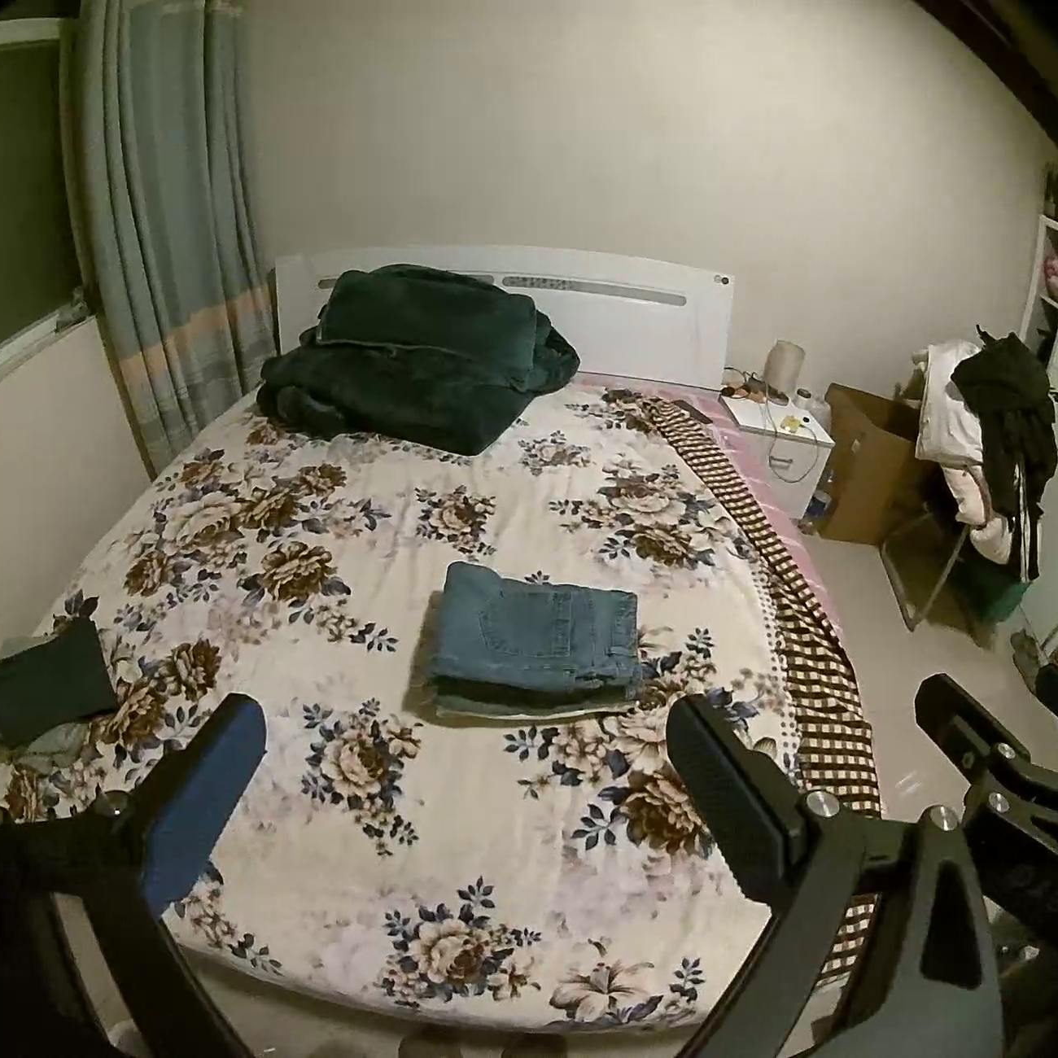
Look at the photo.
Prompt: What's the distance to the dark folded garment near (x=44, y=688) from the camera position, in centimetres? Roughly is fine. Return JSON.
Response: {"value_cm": 68}

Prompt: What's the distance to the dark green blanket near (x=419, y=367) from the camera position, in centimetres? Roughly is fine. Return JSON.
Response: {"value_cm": 140}

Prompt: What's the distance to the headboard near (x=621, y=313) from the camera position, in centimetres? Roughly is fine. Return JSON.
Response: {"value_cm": 162}

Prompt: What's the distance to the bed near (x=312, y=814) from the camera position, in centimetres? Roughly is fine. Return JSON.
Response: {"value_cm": 64}

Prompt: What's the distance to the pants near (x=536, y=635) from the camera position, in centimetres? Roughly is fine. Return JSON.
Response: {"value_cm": 77}

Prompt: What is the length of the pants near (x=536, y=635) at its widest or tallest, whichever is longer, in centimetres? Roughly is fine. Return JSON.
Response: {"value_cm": 33}

